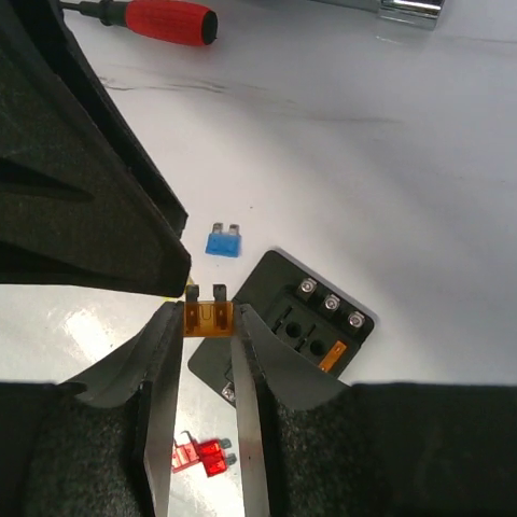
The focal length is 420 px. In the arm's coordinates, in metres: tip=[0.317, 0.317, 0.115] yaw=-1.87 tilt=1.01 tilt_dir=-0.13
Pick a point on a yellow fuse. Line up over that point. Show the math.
Yellow fuse: pixel (206, 318)
Spot straight below the gripper: (199, 312)
Error right in the picture ~ 0.003 m
Error up in the picture ~ -0.001 m
Picture right, in the arm's axes = (cos(yaw), sin(yaw)) = (cos(-1.87), sin(-1.87)) = (-0.295, -0.956)
Picture up, in the arm's axes = (-sin(yaw), cos(yaw)) = (0.956, -0.295)
Move = error right * picture right + error up * picture up = 0.003 * (-0.295, -0.956) + (-0.001) * (0.956, -0.295) = (-0.002, -0.003) m
Target = tip + move = (0.317, 0.317) + (-0.002, -0.003) = (0.315, 0.314) m
Distance to move = sqrt((-0.002)**2 + (-0.003)**2) = 0.004 m
Lined up before moving (within 0.02 m)? 0.004 < 0.02, so yes
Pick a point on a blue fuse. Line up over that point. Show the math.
Blue fuse: pixel (223, 242)
Spot straight below the gripper: (199, 312)
Error right in the picture ~ -0.016 m (measured in the arm's xy plane; from this camera angle, the point appears right of the landing spot)
Error up in the picture ~ 0.040 m
Picture right, in the arm's axes = (cos(yaw), sin(yaw)) = (cos(-1.87), sin(-1.87)) = (-0.295, -0.956)
Picture up, in the arm's axes = (-sin(yaw), cos(yaw)) = (0.956, -0.295)
Move = error right * picture right + error up * picture up = -0.016 * (-0.295, -0.956) + 0.040 * (0.956, -0.295) = (0.043, 0.003) m
Target = tip + move = (0.317, 0.317) + (0.043, 0.003) = (0.360, 0.320) m
Distance to move = sqrt(0.043**2 + 0.003**2) = 0.043 m
Lined up before moving (within 0.02 m)? 0.043 >= 0.02, so no
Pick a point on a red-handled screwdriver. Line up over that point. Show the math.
Red-handled screwdriver: pixel (167, 21)
Spot straight below the gripper: (199, 312)
Error right in the picture ~ -0.043 m
Error up in the picture ~ 0.170 m
Picture right, in the arm's axes = (cos(yaw), sin(yaw)) = (cos(-1.87), sin(-1.87)) = (-0.295, -0.956)
Picture up, in the arm's axes = (-sin(yaw), cos(yaw)) = (0.956, -0.295)
Move = error right * picture right + error up * picture up = -0.043 * (-0.295, -0.956) + 0.170 * (0.956, -0.295) = (0.175, -0.009) m
Target = tip + move = (0.317, 0.317) + (0.175, -0.009) = (0.492, 0.308) m
Distance to move = sqrt(0.175**2 + (-0.009)**2) = 0.175 m
Lined up before moving (within 0.02 m)? 0.175 >= 0.02, so no
